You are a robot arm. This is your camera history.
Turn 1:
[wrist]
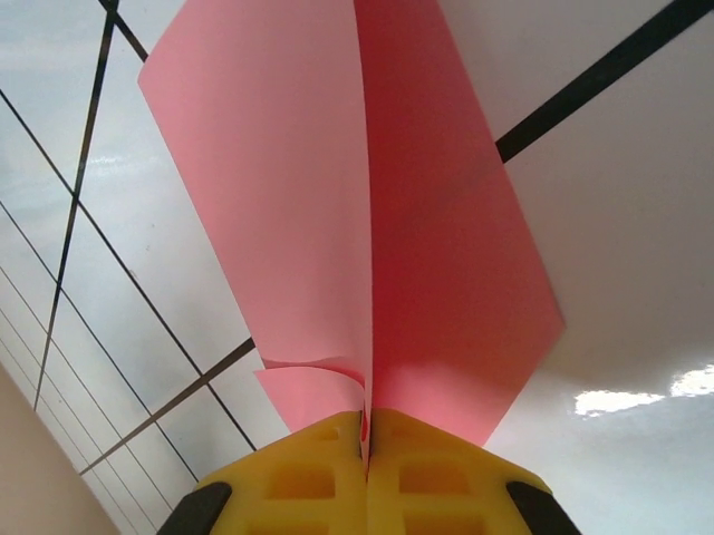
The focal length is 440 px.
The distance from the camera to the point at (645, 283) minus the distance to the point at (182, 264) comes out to -9 centimeters.
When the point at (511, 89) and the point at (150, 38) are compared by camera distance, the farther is the point at (150, 38).
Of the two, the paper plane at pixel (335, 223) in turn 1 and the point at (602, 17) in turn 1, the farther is the paper plane at pixel (335, 223) in turn 1.
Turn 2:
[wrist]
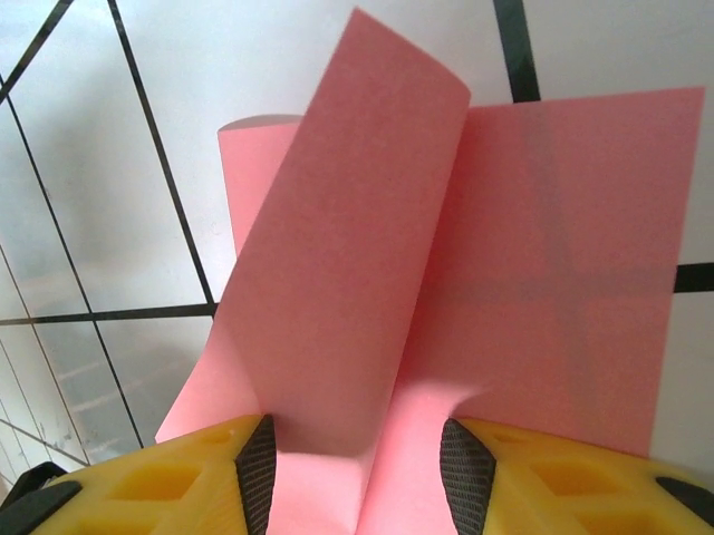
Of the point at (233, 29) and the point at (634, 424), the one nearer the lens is the point at (634, 424).
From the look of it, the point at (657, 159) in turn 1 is 6 centimeters from the camera.
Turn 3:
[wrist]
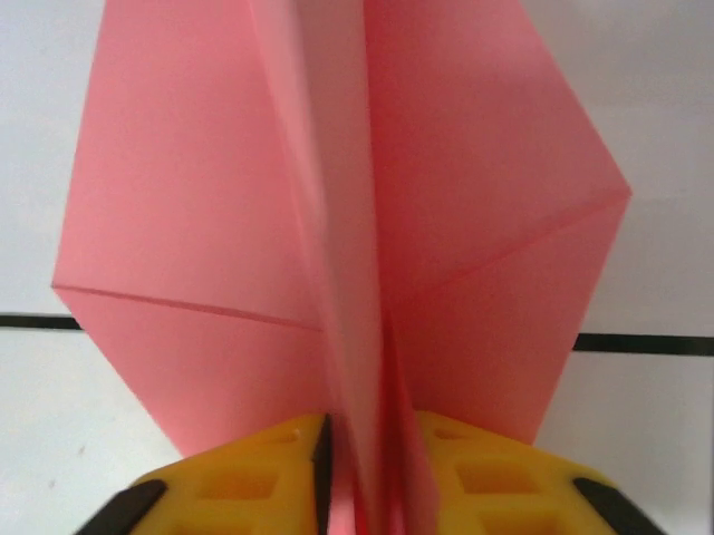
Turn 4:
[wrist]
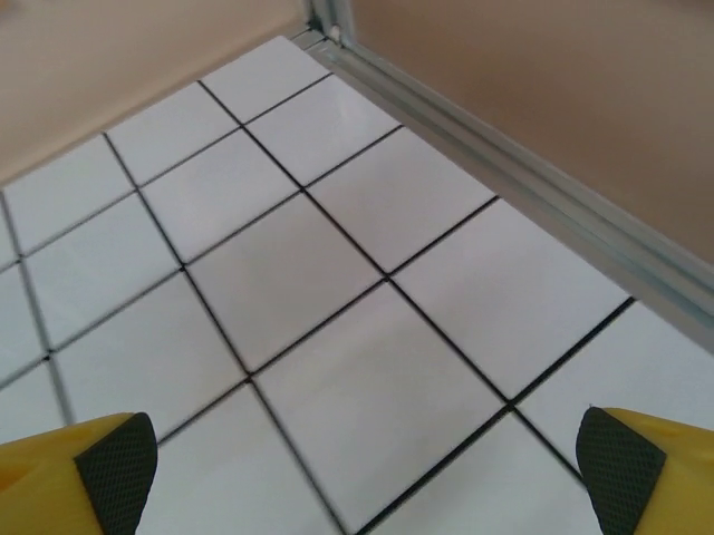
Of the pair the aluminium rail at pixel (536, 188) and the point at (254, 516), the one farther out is the aluminium rail at pixel (536, 188).
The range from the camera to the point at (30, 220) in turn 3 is 11 centimeters.
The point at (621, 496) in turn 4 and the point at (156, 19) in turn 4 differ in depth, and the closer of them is the point at (621, 496) in turn 4.
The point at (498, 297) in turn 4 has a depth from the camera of 25 centimeters.
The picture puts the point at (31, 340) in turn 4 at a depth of 29 centimeters.
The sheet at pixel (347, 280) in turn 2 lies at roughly 8 centimeters from the camera.
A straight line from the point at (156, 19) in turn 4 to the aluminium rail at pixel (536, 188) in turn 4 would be 37 centimeters long.
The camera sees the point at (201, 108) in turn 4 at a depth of 40 centimeters.
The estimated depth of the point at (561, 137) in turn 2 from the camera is 6 centimeters.
